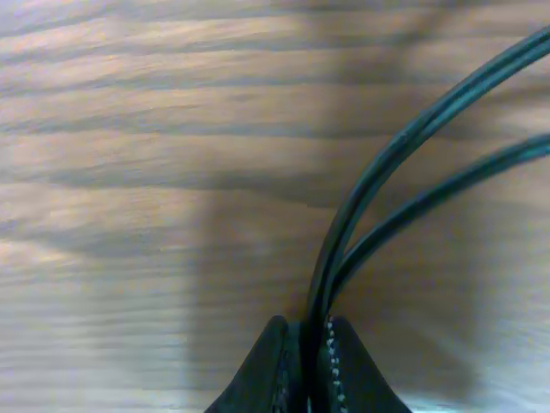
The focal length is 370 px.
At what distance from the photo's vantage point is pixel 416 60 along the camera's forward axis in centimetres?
9.4

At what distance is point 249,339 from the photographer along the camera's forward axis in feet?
0.334

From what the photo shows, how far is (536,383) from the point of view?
0.283ft

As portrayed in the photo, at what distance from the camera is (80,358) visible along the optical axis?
112 mm

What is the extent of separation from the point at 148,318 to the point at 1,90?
0.083m

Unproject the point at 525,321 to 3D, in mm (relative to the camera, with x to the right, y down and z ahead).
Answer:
(63, 29, 87)

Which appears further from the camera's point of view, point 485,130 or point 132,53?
point 132,53

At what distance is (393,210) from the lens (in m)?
0.094

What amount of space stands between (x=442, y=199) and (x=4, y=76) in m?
0.133

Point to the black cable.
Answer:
[422,127]

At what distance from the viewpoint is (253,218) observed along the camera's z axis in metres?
0.103

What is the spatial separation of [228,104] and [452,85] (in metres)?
0.060

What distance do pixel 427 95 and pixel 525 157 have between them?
29 millimetres

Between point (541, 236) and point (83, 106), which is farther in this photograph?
point (83, 106)

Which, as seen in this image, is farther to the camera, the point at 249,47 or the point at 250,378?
the point at 249,47

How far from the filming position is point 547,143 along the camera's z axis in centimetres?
8.7

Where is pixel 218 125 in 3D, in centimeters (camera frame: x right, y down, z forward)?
(-1.5, -2.2, 10.5)

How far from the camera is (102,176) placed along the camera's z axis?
0.369 feet
